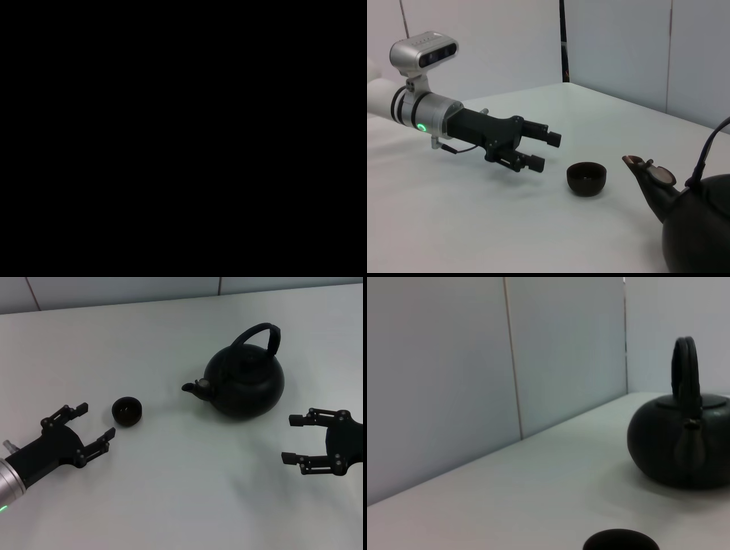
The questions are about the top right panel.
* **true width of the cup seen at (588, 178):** 2.0 inches.
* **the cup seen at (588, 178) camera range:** 18.1 inches.
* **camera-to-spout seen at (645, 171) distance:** 12.3 inches.
